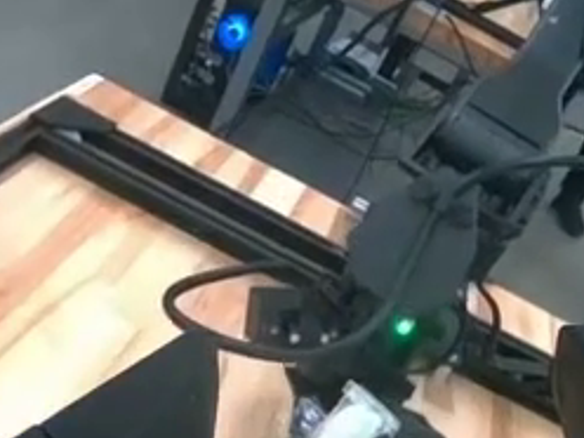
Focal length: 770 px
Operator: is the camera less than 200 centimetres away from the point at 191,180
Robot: yes
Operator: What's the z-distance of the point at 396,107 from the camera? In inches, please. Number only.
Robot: 115.1
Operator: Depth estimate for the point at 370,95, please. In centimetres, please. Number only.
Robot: 295.8
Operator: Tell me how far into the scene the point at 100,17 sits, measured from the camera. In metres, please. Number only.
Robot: 2.958
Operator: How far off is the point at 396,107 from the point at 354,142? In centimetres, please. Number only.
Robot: 36.0
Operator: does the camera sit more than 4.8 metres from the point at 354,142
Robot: no
